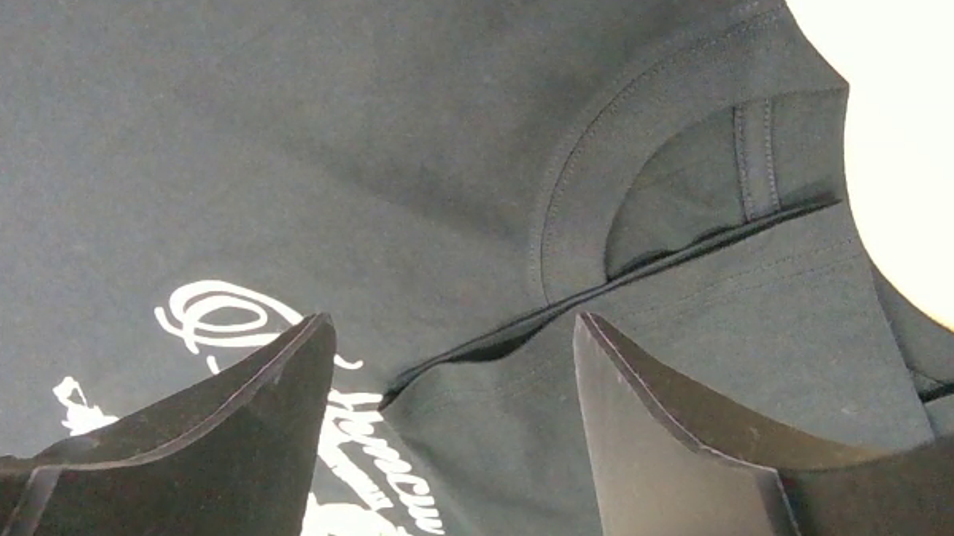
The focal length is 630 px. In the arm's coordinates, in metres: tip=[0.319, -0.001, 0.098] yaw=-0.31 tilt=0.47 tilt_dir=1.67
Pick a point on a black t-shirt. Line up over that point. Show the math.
Black t-shirt: pixel (420, 104)
Spot straight below the gripper: (505, 202)
Gap right in the image: about -0.030 m
Gap up in the image: about 0.035 m
Image right, in the arm's axes = (cos(yaw), sin(yaw)) = (cos(-0.31), sin(-0.31)) = (0.952, -0.305)
Image up, in the arm's axes = (-sin(yaw), cos(yaw)) = (0.305, 0.952)
Move = gap right * image right + gap up * image up = -0.030 * (0.952, -0.305) + 0.035 * (0.305, 0.952) = (-0.018, 0.042) m
New position = tip + move = (0.319, -0.001) + (-0.018, 0.042) = (0.301, 0.041) m
Distance to move = sqrt((-0.018)^2 + 0.042^2) = 0.046 m
Lined up to begin with (within 0.02 m)? 0.046 >= 0.02, so no
